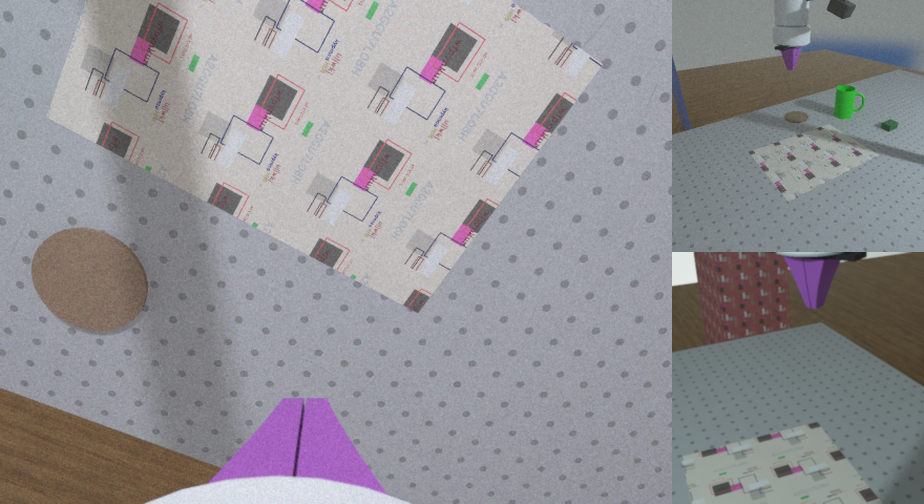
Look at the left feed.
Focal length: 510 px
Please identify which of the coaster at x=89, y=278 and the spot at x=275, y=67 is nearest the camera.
spot at x=275, y=67

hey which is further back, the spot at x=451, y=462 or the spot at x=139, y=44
spot at x=451, y=462

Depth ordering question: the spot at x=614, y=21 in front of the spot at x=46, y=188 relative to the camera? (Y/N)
Y

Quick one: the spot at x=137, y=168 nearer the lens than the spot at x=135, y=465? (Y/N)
Y

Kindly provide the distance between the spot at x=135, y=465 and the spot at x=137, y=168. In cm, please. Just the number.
158.5

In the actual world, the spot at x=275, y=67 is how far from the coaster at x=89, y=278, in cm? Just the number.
21.0

